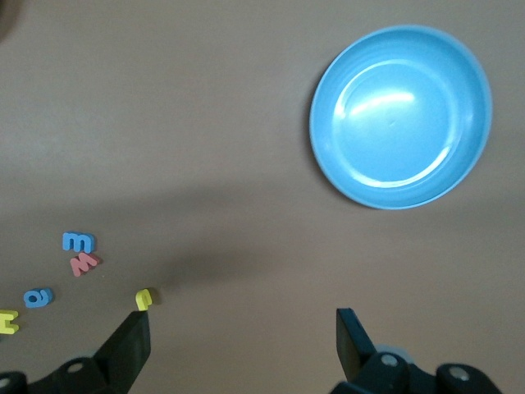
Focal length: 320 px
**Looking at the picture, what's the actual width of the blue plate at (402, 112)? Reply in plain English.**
Approximately 0.197 m.

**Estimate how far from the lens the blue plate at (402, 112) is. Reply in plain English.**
Looks like 0.365 m.

